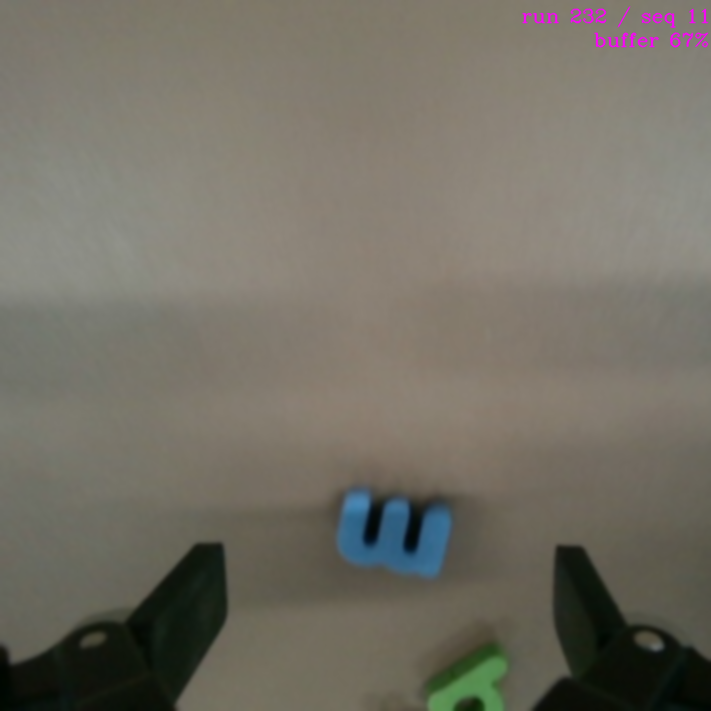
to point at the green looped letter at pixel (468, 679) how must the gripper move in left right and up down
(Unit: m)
right by 0.025 meters, down by 0.051 meters
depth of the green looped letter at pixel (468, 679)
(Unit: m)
0.199 meters
